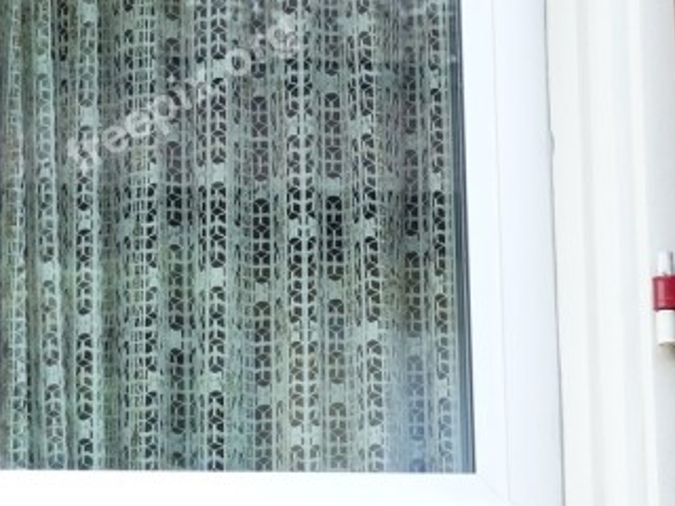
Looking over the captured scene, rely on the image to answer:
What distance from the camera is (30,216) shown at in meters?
4.06

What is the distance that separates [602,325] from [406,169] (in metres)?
0.34

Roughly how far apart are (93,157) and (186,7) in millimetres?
234

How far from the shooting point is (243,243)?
4097mm

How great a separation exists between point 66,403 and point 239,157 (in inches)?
15.1

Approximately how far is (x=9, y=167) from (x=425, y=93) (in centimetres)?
54

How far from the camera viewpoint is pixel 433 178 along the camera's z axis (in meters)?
4.16

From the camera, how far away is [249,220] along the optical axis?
4.10m

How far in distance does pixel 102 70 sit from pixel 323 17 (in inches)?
11.6

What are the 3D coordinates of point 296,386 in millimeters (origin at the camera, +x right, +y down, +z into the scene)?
(-51, 167, 4068)

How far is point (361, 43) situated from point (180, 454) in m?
0.58

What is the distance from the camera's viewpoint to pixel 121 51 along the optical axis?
4.13 m

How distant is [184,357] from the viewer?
406 centimetres

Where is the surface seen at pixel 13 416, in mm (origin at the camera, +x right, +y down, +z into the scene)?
(-398, 201, 4007)

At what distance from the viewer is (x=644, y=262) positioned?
393cm

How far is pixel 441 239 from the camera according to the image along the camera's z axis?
13.6 ft

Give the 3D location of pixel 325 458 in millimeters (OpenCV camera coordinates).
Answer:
(-15, 255, 4064)

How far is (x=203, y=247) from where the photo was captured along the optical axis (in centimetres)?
409
